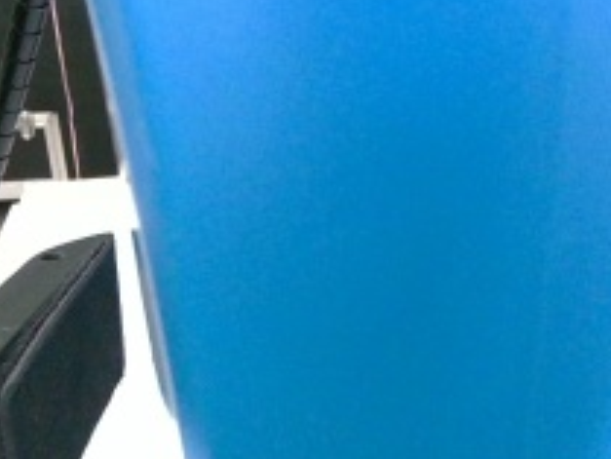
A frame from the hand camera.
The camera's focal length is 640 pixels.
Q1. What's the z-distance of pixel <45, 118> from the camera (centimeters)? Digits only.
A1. 170.9

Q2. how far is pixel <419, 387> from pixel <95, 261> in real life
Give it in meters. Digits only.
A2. 0.062

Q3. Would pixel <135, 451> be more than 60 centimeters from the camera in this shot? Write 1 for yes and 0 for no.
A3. 0

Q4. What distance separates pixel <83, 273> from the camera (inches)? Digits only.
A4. 3.6

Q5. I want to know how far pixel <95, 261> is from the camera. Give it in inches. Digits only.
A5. 3.8

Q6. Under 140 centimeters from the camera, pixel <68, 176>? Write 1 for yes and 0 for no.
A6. 0

